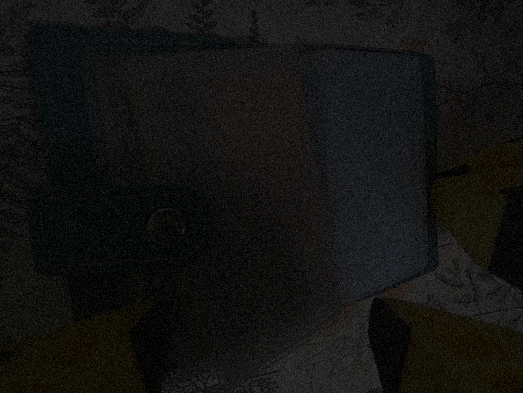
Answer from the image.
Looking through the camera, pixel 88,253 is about 75 mm away.
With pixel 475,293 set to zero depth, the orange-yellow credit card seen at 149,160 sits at -94 mm.
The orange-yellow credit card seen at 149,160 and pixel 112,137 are 14 mm apart.
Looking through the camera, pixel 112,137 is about 90 mm away.
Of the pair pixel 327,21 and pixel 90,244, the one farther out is pixel 327,21.
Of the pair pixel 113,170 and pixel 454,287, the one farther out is pixel 454,287.
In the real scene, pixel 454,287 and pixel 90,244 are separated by 178 mm, point to point.
